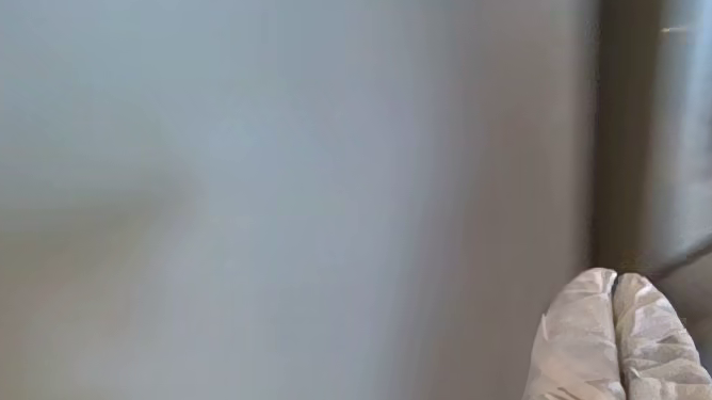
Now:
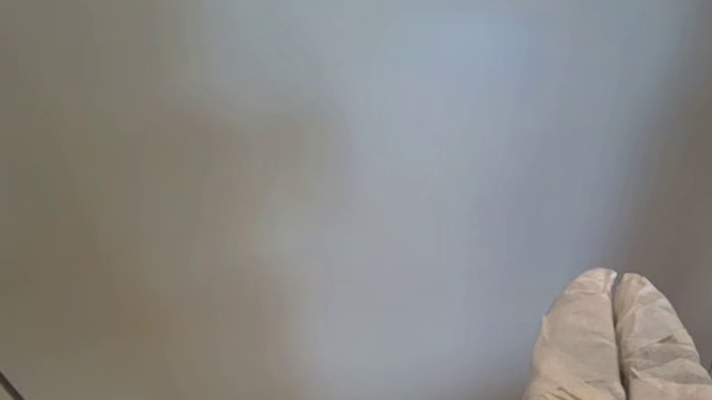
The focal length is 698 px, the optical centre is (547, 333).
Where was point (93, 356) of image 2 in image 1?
out of view
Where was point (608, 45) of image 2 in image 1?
[237, 187]
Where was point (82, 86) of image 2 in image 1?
out of view
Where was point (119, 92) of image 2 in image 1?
out of view
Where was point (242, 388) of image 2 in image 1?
out of view
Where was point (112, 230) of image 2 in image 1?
out of view
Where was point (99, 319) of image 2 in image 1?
out of view
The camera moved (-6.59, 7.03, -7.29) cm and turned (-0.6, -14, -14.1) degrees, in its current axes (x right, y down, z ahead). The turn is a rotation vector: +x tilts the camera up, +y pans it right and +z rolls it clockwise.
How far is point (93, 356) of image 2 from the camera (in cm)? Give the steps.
In image 1: out of view, so can't triangulate
Estimated depth ≈ 37.7 cm
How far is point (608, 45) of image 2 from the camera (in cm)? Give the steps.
In image 1: (237, 187)
Lens distortion: small
Corrected for the turn = (237, 187) rotated by (0.6, 14, 14.1) degrees = (464, 143)
Parallax in x = 464 - 608 = -144 px
Pixels from centre = 464 - 547 = -83 px
Depth = (focal length * move right - pixels from centre * move ahead) / parallax = (698 * (-6.59) - (-83) * (-7.29)) / (-144) = (-4599.82 - 605.07) / (-144) = -5204.89 / (-144) = 36.1 cm
